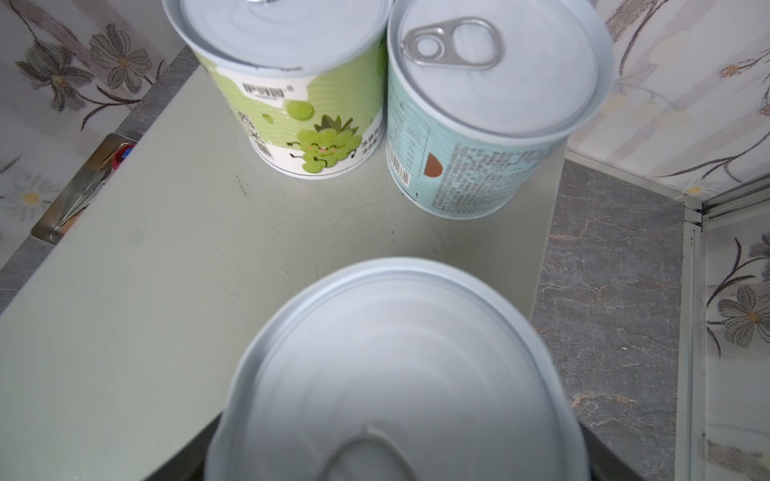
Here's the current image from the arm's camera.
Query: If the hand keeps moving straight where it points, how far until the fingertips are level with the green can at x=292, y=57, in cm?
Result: roughly 3.8 centimeters
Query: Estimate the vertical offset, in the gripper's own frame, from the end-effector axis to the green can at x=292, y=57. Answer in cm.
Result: up by 9.5 centimeters
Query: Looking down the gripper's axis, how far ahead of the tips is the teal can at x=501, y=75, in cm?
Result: roughly 3.8 centimeters
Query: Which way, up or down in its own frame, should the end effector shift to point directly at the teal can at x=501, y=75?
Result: up
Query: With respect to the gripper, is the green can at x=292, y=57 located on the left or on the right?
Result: left
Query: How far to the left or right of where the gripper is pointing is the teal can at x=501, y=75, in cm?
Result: right by 3.6 centimeters
